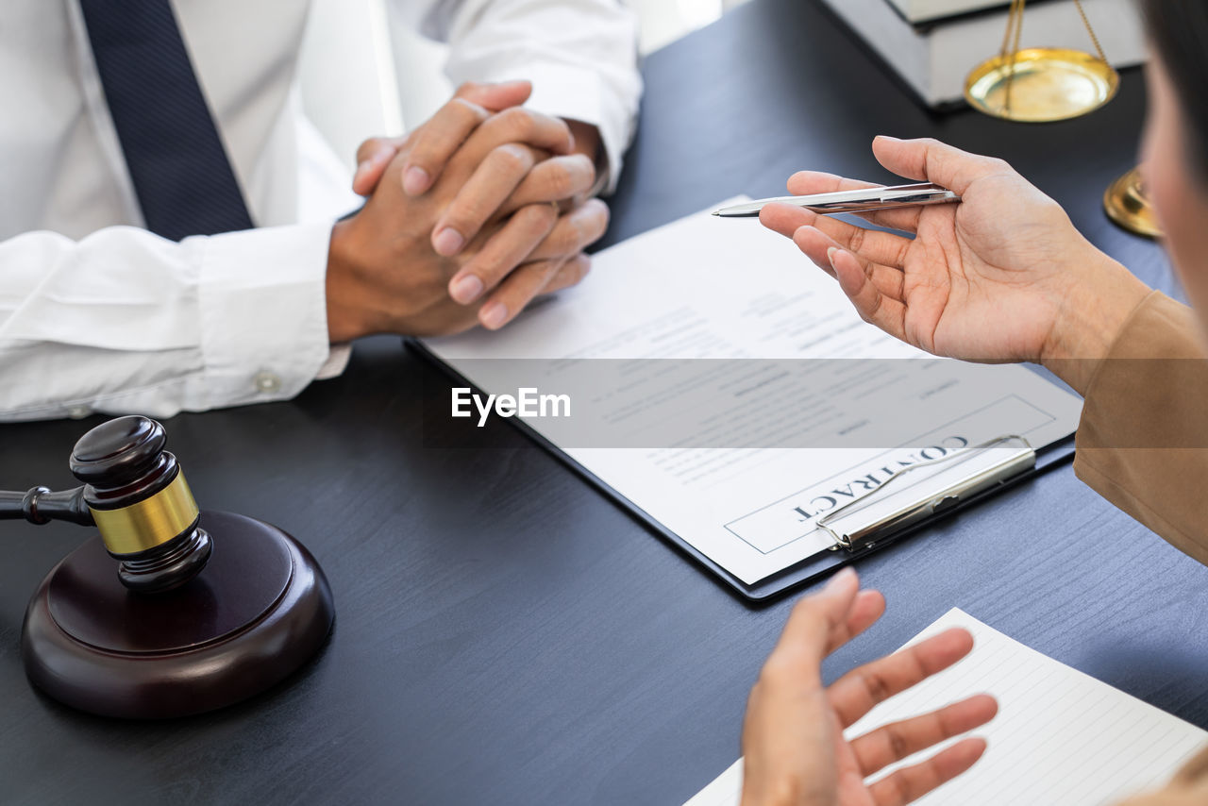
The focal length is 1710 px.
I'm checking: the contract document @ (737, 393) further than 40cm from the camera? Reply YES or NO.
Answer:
YES
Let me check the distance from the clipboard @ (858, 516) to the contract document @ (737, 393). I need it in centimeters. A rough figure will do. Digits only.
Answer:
13
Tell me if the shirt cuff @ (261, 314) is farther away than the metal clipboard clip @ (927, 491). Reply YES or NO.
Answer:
YES
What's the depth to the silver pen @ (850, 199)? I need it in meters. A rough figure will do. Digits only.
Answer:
0.95
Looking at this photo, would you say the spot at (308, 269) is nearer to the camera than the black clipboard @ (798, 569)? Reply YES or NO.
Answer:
NO
